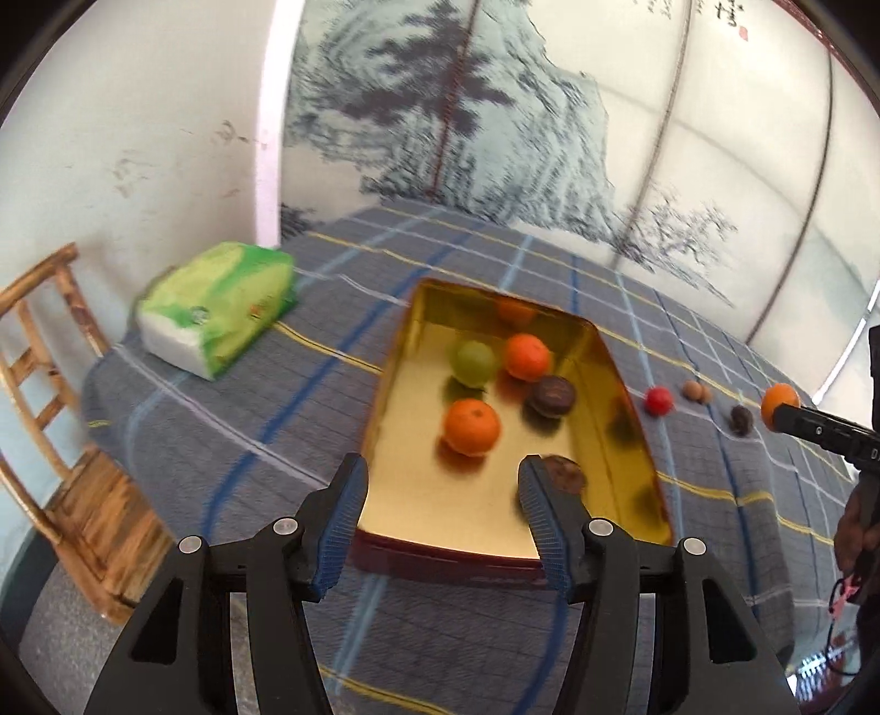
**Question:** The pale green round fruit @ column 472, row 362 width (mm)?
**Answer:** Approximately 38 mm.

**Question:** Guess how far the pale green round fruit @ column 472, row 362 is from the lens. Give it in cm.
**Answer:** Approximately 25.7 cm.

